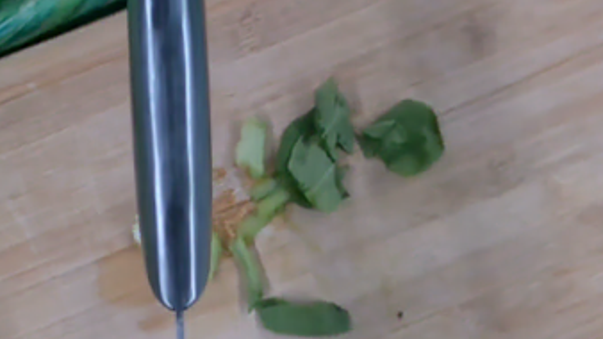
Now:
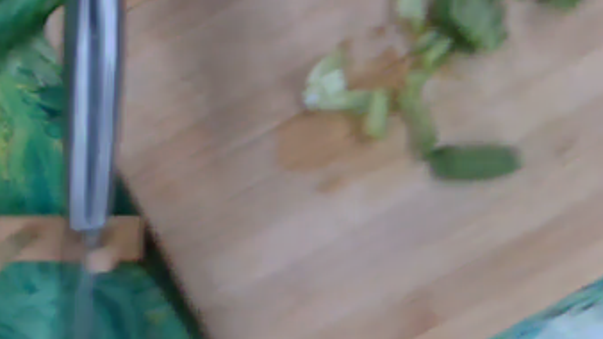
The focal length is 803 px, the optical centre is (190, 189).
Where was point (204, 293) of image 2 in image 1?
out of view
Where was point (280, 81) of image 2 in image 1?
[111, 211]
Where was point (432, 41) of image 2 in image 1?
[270, 192]
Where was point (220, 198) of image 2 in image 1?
[33, 327]
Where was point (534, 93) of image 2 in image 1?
[372, 254]
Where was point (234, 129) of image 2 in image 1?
[56, 256]
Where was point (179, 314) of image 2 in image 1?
out of view
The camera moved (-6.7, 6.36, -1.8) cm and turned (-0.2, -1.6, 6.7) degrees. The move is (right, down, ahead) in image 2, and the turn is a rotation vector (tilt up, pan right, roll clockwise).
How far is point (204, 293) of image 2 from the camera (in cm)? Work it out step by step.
Same point in image 1: out of view, so can't triangulate
Depth ≈ 38.8 cm
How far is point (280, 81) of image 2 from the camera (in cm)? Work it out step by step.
Same point in image 1: (111, 211)
Lens distortion: small
With the camera's turn undone = (111, 211) rotated by (0.2, 1.6, -6.7) degrees = (136, 216)
Parallax in x = 136 − 280 = -144 px
Pixels from centre = 136 − 190 = -54 px
Depth = (focal length × move right − pixels from centre × move ahead) / parallax = (803 × (-6.7) − (-54) × (-1.8)) / (-144) = (-5380.1 − 97.2) / (-144) = -5477.3 / (-144) = 38.0 cm
